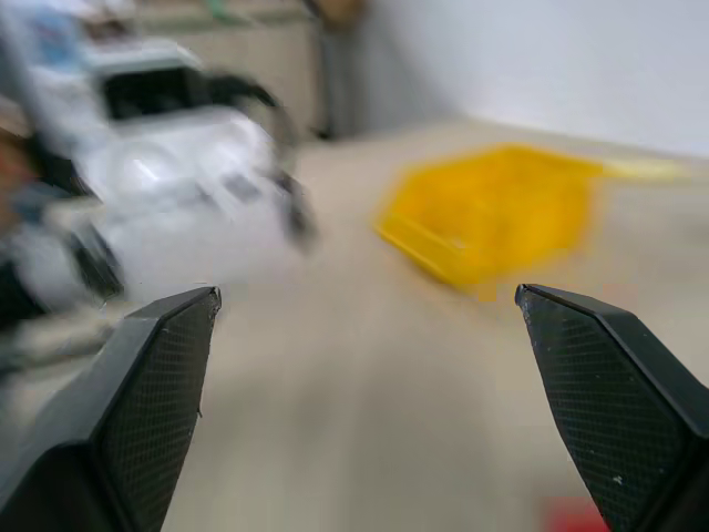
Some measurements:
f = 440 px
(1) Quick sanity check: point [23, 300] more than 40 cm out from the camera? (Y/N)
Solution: N
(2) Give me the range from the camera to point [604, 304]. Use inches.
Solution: 3 in
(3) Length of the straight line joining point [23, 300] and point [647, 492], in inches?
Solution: 11 in
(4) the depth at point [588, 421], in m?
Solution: 0.07 m
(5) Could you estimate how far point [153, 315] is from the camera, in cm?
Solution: 8 cm
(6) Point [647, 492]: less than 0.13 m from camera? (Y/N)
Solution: Y
